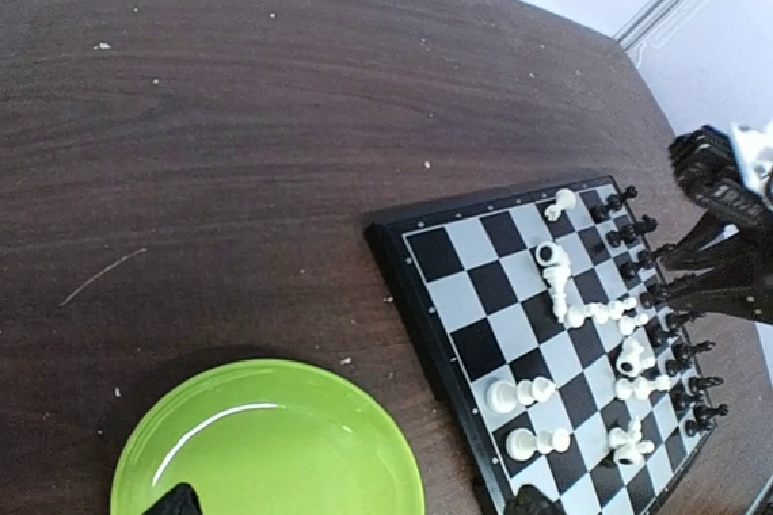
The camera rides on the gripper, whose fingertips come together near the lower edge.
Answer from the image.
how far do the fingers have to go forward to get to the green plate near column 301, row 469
0.090 meters
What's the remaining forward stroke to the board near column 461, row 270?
0.191 meters
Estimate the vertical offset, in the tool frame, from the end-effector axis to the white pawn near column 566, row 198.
0.007 meters up
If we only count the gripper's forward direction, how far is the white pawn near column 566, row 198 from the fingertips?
0.260 meters
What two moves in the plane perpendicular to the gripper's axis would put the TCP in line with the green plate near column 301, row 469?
0.027 meters left, 0.089 meters down
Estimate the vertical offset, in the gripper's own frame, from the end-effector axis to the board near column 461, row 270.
0.024 meters down
